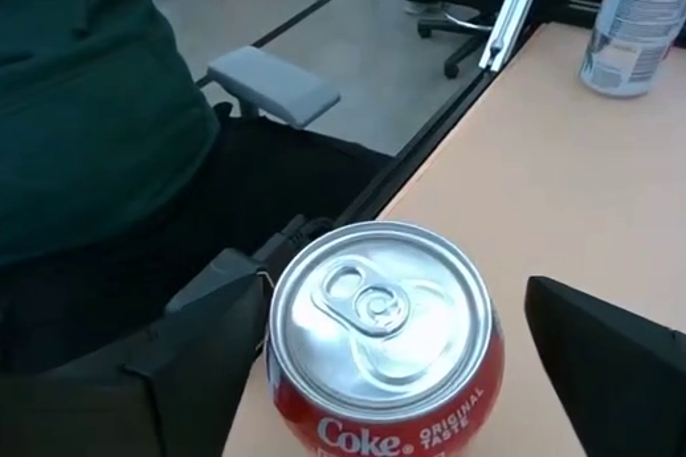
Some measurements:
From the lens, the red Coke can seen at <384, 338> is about ten centimetres away.
